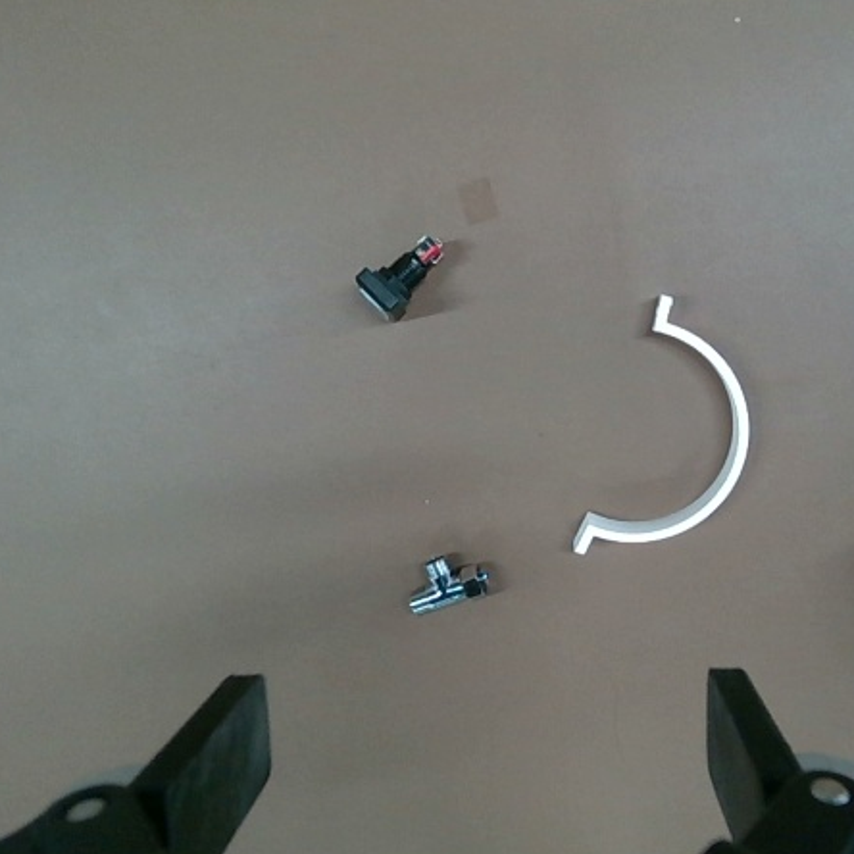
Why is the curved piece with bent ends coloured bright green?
The curved piece with bent ends is white, not bright green.
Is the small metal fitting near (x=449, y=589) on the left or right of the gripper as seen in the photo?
left
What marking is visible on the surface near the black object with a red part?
There is a faint, brownish, four-sided patch slightly darker than the surrounding surface.
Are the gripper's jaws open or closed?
The gripper's jaws are open, with a wide gap between them.
